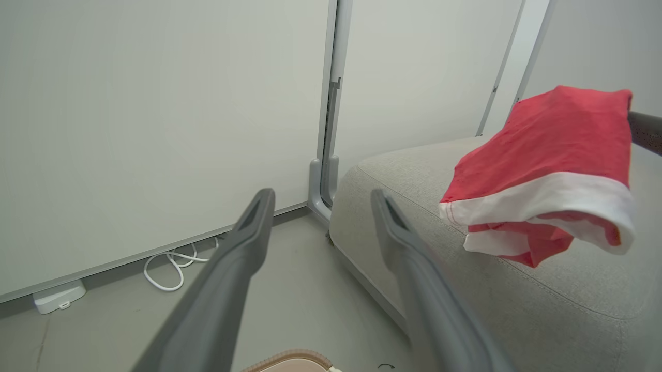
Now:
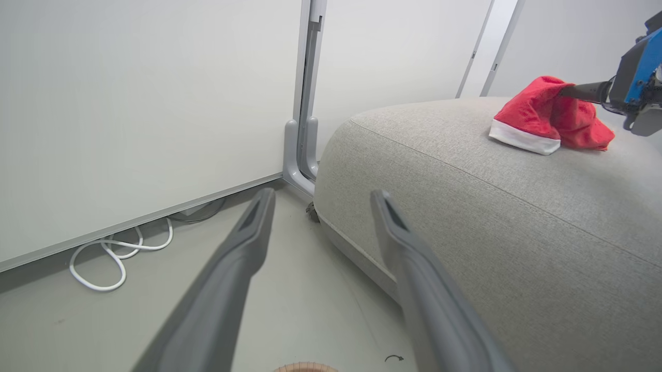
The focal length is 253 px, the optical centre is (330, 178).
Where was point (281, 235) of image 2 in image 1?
[303, 256]
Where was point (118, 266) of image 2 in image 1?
[178, 273]
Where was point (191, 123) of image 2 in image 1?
[237, 165]
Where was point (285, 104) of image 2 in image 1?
[310, 147]
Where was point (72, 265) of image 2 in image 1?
[145, 270]
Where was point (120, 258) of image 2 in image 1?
[179, 267]
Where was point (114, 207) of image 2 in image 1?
[178, 228]
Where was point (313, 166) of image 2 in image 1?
[333, 197]
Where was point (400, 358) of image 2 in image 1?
[392, 367]
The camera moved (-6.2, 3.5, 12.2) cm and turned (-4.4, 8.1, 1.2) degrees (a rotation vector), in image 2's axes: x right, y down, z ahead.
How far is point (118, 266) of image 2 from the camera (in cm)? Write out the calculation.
In image 1: (178, 273)
Lens distortion: too large to triangulate
Estimated depth ~ 50.5 cm
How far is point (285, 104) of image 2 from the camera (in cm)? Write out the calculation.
In image 1: (310, 147)
Lens distortion: small
Without the rotation = (310, 147) rotated by (4.4, -8.1, -1.2) degrees = (272, 127)
Disparity in y = 127 - 104 = 23 px
Pixels from centre = 127 - 178 = -51 px
Depth = (focal length * move down - pixels from centre * move ahead) / disparity = (253 * 3.5 - (-51) * 12.2) / 23 = (885.5 - (-622.2)) / 23 = 1507.7 / 23 = 65.6 cm
